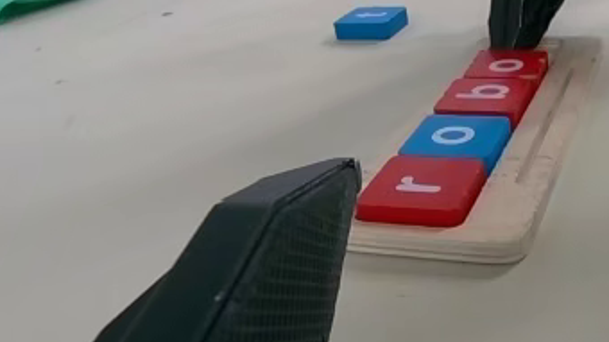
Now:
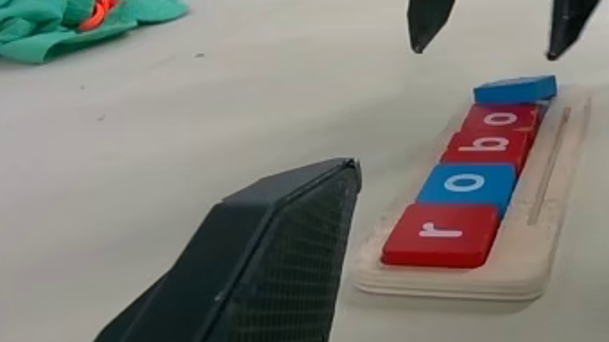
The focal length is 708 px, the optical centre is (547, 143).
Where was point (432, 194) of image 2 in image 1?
[417, 146]
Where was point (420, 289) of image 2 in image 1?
[398, 252]
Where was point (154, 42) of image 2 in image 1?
[117, 1]
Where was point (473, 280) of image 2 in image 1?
[450, 240]
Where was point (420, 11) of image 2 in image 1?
moved
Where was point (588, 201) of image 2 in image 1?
[576, 157]
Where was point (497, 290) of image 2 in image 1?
[481, 253]
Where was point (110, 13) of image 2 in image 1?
out of view
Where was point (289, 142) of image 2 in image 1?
[259, 101]
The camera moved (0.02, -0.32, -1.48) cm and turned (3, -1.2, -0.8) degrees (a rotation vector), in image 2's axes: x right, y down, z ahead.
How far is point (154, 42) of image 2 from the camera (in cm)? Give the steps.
Same point in image 1: (117, 1)
Lens distortion: too large to triangulate
Depth ≈ 50.0 cm
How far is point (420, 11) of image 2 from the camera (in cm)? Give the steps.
Same point in image 1: it moved, so can't triangulate
Depth ≈ 33.4 cm
